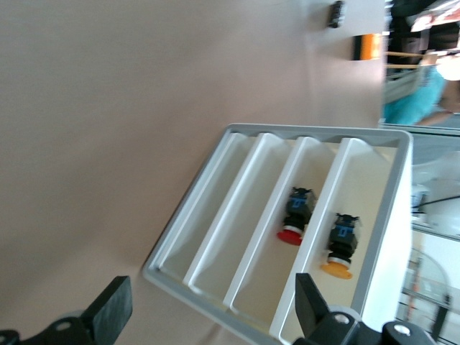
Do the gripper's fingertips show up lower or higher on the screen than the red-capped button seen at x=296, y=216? Lower.
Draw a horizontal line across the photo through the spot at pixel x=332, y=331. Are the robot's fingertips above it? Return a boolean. True.
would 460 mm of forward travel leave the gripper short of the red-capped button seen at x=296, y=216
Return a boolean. False
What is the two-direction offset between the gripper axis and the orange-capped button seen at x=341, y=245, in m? Right by 0.136 m, down by 0.032 m.
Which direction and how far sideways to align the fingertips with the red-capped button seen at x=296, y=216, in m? Right by 0.098 m.
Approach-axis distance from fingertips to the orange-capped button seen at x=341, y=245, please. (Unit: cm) 15.4 cm.
